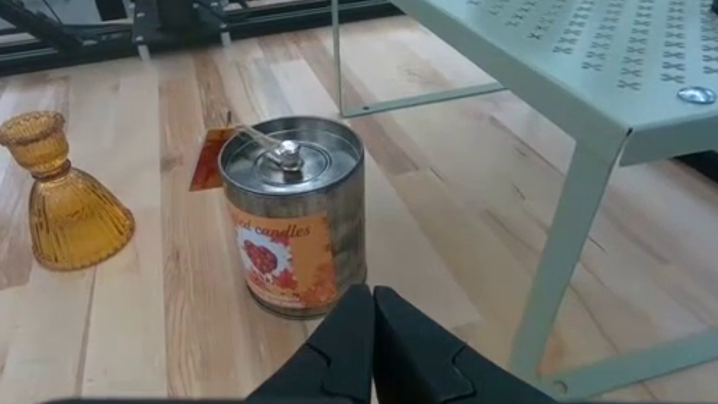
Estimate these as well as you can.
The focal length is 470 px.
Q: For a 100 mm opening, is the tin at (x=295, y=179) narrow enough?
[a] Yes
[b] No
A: [a] Yes
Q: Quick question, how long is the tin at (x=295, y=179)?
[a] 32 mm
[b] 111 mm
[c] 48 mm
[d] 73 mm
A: [b] 111 mm
